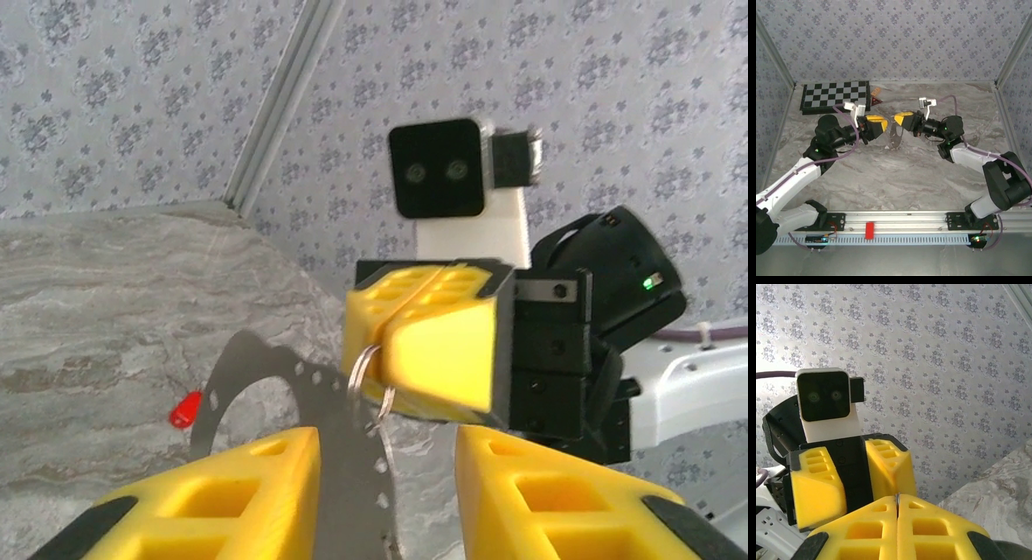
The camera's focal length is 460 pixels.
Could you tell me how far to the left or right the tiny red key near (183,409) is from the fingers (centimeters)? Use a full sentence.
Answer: The left/right gap between the gripper fingers and the tiny red key near (183,409) measures 19.5 cm left.
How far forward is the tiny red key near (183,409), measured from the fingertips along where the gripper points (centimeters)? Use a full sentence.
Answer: The approach-axis offset between the TCP and the tiny red key near (183,409) is 27.5 cm.
